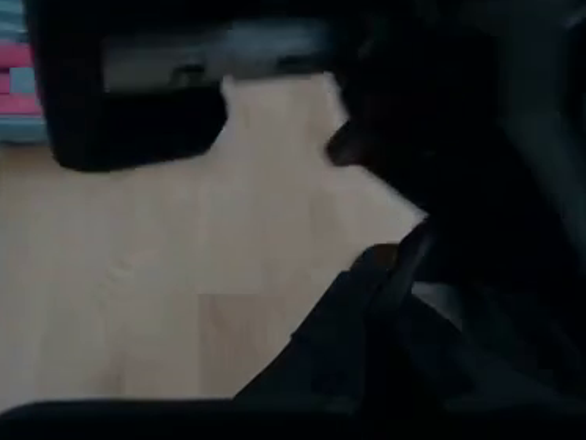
**What's the distance from my viewpoint to pixel x=91, y=307? Report lengths in cm. Roughly is fine. Just the number.**
31

**What's the difference between how far pixel x=208, y=370 is and how far pixel x=506, y=43 is from the camera? Report lengths in cm. Roughly is fine. Just the number.**
22

**Who's farther from the camera here, pixel x=2, y=154 or pixel x=479, y=3?**
pixel x=2, y=154

**Assess if pixel x=220, y=66 is at a larger distance from the camera than pixel x=57, y=360.**
No.

**Find the real distance, not the image one, between pixel x=91, y=307 and pixel x=2, y=154. Report lengths in cm. Roughly is fine. Just the number.**
13

**If you stretched a string from pixel x=479, y=3 straight to pixel x=506, y=43, how long would it be? Report lengths in cm. Roughly is fine. Just the number.**
1

